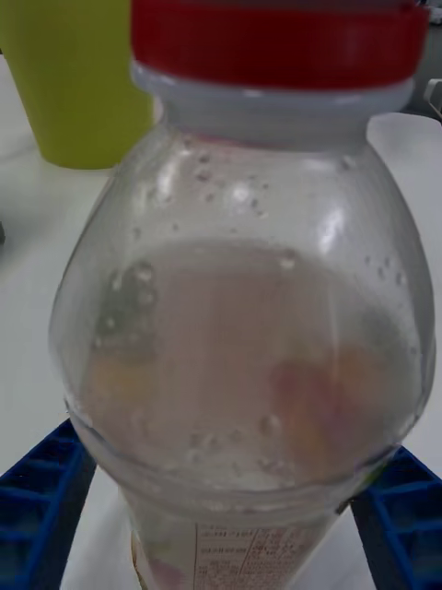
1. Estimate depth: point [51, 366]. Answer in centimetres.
23.5 cm
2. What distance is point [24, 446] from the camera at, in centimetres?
19.5 cm
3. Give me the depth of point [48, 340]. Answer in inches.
9.9 in
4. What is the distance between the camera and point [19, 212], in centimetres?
38.1 cm
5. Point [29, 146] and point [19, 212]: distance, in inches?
7.9 in
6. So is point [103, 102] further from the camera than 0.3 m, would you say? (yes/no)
yes
